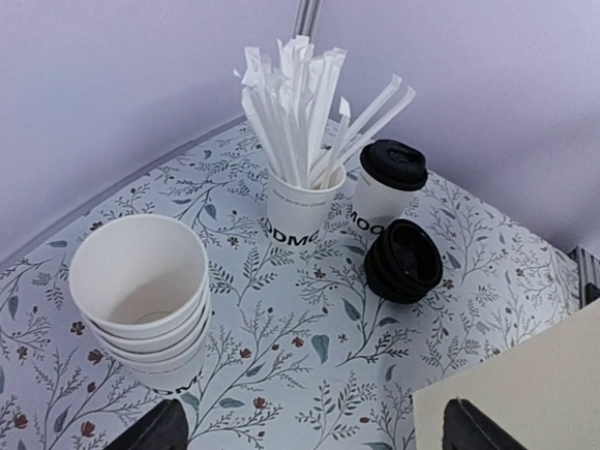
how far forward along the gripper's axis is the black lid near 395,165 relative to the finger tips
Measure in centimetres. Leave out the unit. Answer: 33.8
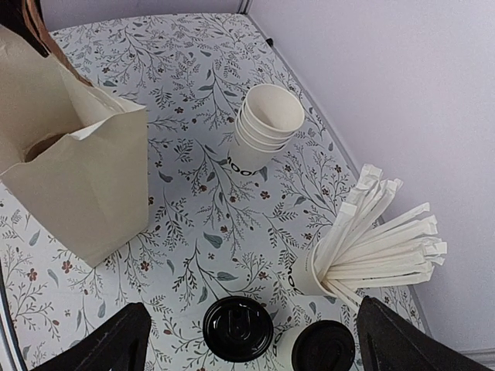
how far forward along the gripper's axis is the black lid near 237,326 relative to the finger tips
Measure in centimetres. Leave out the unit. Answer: 14.0
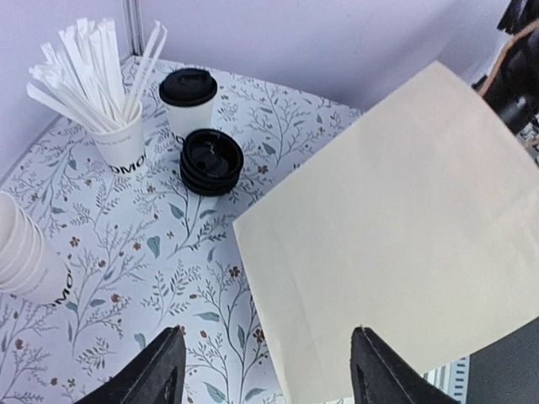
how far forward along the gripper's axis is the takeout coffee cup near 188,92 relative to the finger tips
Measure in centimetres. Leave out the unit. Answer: 33.8
